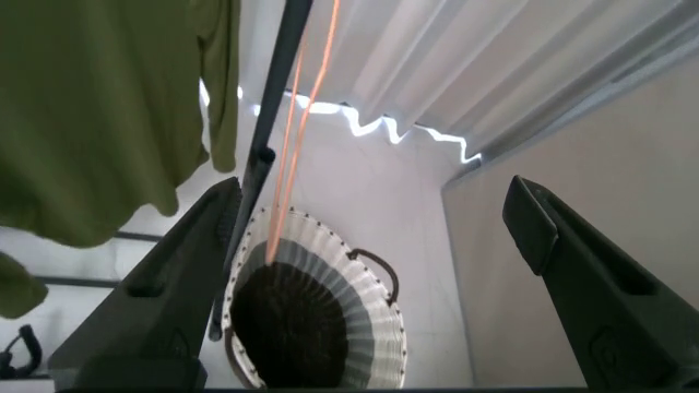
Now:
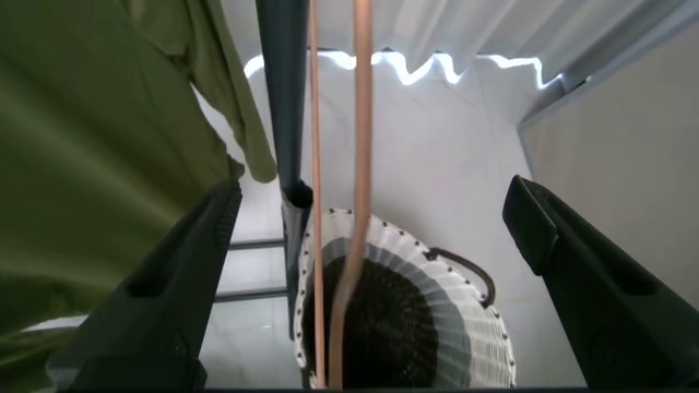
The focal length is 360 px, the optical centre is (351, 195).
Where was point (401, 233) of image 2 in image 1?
[331, 233]
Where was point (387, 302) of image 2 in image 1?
[307, 317]
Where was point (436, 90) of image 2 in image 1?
[379, 145]
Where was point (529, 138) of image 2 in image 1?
[449, 198]
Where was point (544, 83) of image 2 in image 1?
[466, 159]
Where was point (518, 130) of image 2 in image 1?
[441, 191]
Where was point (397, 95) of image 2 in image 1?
[346, 142]
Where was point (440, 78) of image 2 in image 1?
[384, 136]
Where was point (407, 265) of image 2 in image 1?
[332, 273]
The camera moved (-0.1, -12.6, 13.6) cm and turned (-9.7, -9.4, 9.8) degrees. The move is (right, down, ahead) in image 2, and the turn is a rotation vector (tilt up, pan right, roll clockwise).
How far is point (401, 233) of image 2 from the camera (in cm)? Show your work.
In image 1: (331, 233)
Lens distortion: small
With the camera's turn undone = (331, 233) rotated by (9.7, 9.4, -9.8) degrees = (392, 170)
Disparity in y = 170 − 233 = -63 px
Pixels from centre = 170 − 195 = -25 px
Depth = (focal length × move down − pixels from centre × move ahead) / disparity = (360 × (-12.6) − (-25) × 13.6) / (-63) = (-4536 − (-340)) / (-63) = -4196 / (-63) = 66.6 cm
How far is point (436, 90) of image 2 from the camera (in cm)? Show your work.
In image 1: (379, 145)
Lens distortion: small
With the camera's turn undone = (379, 145) rotated by (9.7, 9.4, -9.8) degrees = (427, 69)
Disparity in y = 69 − 90 = -21 px
Pixels from centre = 69 − 195 = -126 px
Depth = (focal length × move down − pixels from centre × move ahead) / disparity = (360 × (-12.6) − (-126) × 13.6) / (-21) = (-4536 − (-1713.6)) / (-21) = -2822.4 / (-21) = 134.4 cm
